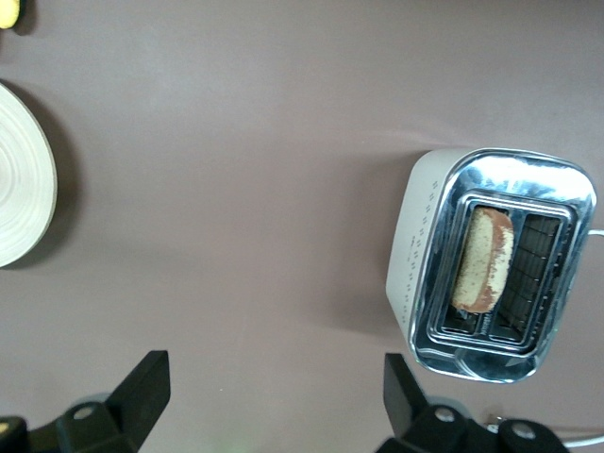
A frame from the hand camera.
- Distance of the plate at (x=20, y=178) from the lens, in millimeters? Leave out the unit.
= 517
- Which one is deeper in the image, pixel (x=80, y=354) or pixel (x=462, y=437)?
= pixel (x=80, y=354)
- If you measured from the camera, would pixel (x=380, y=226) or pixel (x=438, y=164) be closer?
= pixel (x=438, y=164)
- Please give distance of the plate at (x=20, y=178) from pixel (x=438, y=164). Report lengths in millimeters. Leave out the unit.
= 568
- how far is it pixel (x=80, y=354) to pixel (x=217, y=270)
Report lengths in millimeters. Leave out the unit.
= 295
